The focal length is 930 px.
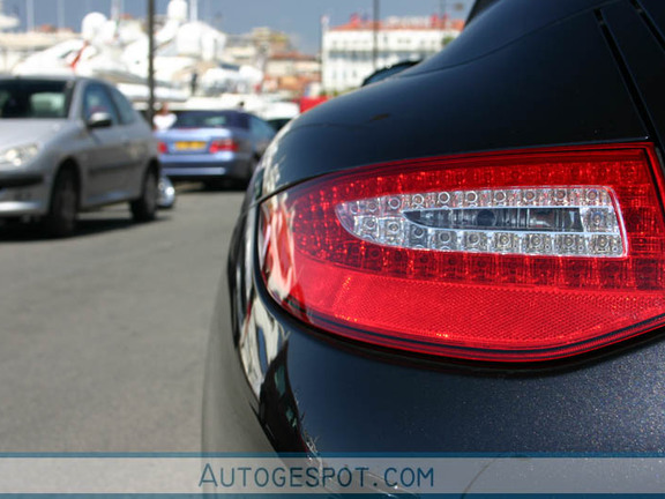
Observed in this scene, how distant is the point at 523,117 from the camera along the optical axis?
47.5 inches

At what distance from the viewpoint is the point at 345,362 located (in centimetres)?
113

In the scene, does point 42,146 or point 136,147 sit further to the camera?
point 136,147

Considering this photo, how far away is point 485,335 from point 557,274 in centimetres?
11

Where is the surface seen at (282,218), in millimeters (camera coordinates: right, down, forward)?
(-71, -43, 1314)

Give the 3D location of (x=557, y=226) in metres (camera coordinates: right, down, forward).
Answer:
(0.27, -0.03, 1.11)

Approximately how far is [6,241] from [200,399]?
5.40 metres

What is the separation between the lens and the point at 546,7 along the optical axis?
4.86 feet

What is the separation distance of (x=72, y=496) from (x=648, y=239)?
76.8 inches

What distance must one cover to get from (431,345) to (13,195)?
751cm

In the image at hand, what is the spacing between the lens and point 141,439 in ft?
10.1

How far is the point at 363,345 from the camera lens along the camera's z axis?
114cm

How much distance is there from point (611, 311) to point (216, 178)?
14931mm

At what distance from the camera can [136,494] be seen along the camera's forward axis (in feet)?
8.42

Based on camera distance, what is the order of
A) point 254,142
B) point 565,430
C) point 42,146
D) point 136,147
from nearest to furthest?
1. point 565,430
2. point 42,146
3. point 136,147
4. point 254,142

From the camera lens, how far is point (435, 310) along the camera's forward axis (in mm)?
1145

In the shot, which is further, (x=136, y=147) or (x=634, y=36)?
(x=136, y=147)

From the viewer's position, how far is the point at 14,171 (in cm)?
803

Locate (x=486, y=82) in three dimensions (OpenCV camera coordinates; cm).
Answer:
(22, -24, 133)

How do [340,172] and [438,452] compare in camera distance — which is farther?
[340,172]

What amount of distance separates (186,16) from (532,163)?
193ft

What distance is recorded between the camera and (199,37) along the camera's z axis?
195ft

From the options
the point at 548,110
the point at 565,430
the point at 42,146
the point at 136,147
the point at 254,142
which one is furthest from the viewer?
the point at 254,142
